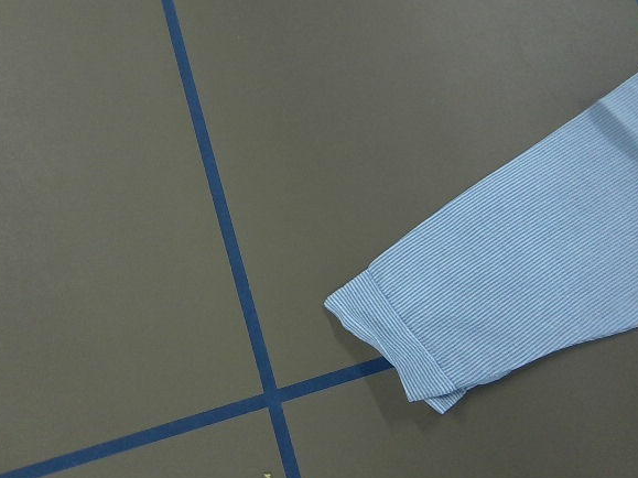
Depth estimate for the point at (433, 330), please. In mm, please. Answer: 385 millimeters from the camera.
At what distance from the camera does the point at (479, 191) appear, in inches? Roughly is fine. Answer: Depth: 16 inches.
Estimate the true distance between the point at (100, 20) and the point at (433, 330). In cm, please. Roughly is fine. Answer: I'd say 39 centimeters.
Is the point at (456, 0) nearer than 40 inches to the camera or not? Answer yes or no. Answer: Yes.
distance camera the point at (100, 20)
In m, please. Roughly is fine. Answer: Roughly 0.45 meters from the viewpoint.
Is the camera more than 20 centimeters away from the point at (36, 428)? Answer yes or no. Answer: Yes.
